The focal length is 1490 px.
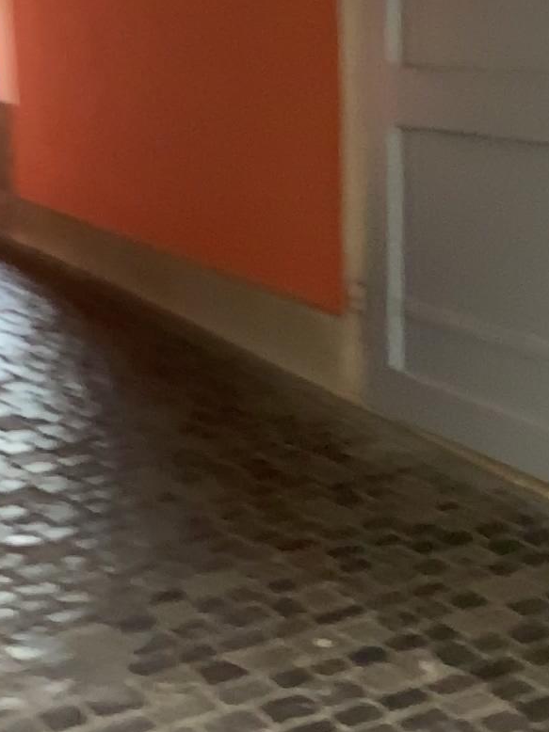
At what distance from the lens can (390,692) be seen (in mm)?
2856

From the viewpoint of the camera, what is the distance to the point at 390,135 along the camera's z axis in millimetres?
4152

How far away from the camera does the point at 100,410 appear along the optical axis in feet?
14.7

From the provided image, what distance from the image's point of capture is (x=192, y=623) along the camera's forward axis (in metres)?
3.16

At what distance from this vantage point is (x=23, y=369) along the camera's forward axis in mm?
4886

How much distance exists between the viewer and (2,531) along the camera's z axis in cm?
362

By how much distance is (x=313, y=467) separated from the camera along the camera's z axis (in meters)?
4.02

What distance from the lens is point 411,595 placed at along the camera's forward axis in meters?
3.27

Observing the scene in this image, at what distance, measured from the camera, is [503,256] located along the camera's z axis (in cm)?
379
